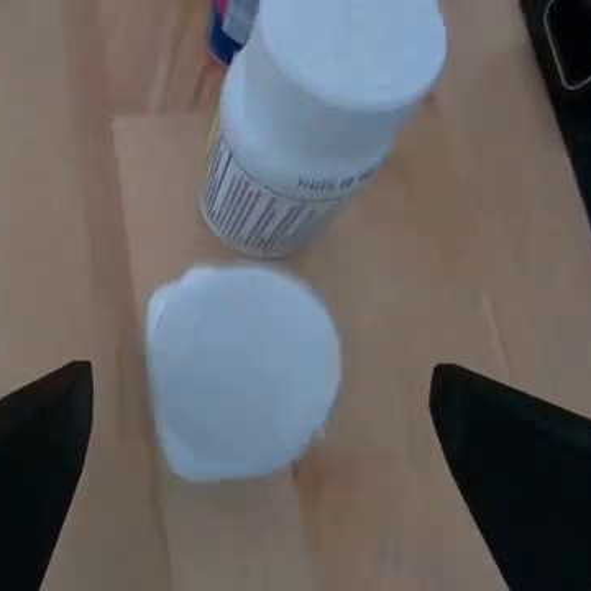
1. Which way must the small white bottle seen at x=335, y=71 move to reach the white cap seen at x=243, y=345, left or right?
left
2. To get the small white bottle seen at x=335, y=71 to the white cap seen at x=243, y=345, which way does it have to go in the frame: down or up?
down
